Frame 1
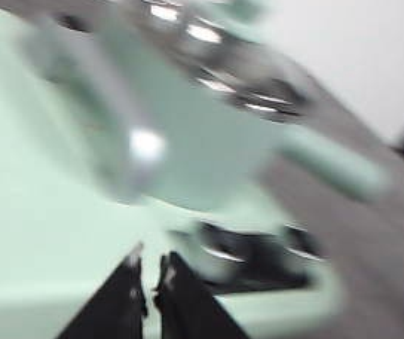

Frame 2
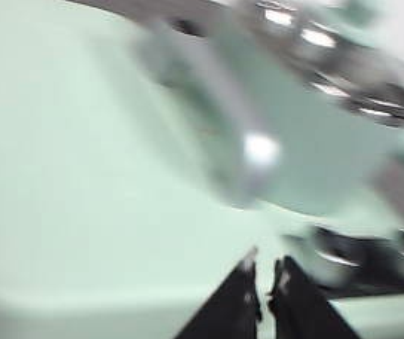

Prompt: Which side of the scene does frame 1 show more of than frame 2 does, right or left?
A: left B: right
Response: B

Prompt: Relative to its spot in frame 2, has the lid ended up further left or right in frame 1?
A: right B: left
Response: B

